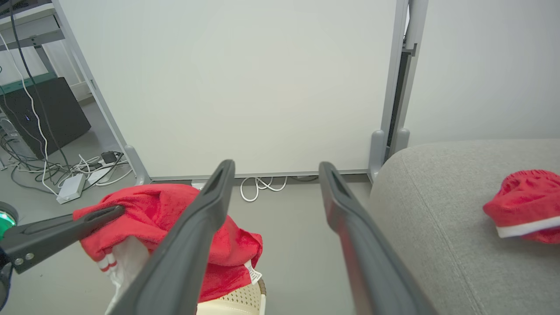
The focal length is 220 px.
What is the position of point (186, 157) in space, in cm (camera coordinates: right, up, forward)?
(-37.8, -0.9, 86.2)

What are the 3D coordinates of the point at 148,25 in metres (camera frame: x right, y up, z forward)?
(-0.384, 0.380, 0.608)

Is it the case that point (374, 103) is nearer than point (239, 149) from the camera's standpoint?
Yes

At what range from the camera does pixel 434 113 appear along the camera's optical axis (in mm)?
687

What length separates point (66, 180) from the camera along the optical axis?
109.5cm

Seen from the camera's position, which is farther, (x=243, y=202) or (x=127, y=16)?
(x=243, y=202)

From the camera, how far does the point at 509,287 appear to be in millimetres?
192

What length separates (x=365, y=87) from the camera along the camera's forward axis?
0.66 meters

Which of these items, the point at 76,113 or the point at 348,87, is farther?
the point at 76,113

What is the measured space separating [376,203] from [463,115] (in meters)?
0.50

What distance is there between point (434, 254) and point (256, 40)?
628 mm

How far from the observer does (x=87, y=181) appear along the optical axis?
110.4 cm

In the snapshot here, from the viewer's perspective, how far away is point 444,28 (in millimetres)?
549

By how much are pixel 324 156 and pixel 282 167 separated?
17.2 centimetres

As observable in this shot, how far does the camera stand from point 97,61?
679 millimetres

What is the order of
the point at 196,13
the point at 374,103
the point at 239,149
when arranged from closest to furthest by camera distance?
1. the point at 196,13
2. the point at 374,103
3. the point at 239,149

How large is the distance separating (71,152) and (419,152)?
6.706 ft

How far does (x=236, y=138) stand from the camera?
79.5cm

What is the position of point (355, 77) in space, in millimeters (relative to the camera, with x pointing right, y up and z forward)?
(230, 235, 641)

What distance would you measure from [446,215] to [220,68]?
66.0 cm

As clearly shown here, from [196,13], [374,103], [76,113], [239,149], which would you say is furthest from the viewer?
[76,113]

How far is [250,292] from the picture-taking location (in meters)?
0.47

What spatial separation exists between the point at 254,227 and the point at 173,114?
0.50 metres
